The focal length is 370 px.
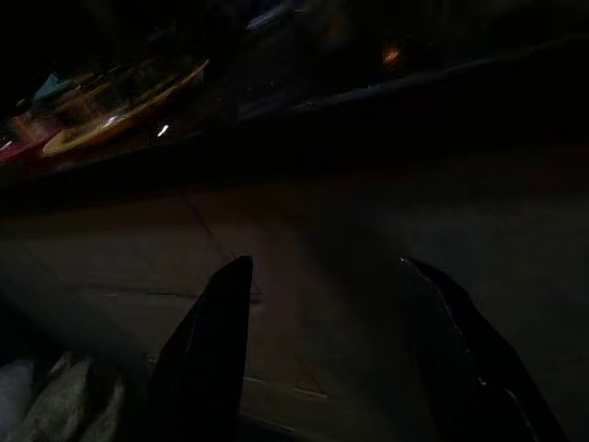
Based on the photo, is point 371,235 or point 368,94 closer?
point 368,94

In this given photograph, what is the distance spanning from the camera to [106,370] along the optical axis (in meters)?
0.892

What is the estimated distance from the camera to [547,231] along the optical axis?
0.251m

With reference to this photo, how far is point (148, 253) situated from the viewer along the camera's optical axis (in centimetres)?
49.7

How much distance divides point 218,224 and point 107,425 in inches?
25.72

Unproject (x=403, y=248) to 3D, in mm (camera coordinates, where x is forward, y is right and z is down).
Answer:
(313, 90, 29)

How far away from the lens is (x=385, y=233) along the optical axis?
0.310 metres

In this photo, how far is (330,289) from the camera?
1.286 ft

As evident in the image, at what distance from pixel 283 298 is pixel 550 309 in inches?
10.33

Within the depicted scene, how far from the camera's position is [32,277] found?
799 mm

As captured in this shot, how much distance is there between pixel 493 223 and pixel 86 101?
0.408 meters

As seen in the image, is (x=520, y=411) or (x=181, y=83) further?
(x=181, y=83)

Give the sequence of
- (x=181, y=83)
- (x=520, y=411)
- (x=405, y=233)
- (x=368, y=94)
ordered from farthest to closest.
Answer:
(x=181, y=83) → (x=405, y=233) → (x=368, y=94) → (x=520, y=411)

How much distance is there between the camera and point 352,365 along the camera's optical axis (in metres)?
0.486

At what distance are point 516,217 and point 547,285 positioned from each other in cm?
7.2

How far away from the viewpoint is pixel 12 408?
2.632ft

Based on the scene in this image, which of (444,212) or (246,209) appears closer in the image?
(444,212)

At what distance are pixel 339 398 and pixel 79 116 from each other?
529mm

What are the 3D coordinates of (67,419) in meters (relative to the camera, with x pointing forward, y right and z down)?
(0.767, -0.473, 0.429)

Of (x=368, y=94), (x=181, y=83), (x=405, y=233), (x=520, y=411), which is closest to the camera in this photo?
(x=520, y=411)

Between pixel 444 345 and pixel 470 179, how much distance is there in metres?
0.193

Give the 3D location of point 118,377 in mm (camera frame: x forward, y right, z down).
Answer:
(887, -426, 394)

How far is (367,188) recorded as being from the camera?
11.20 inches
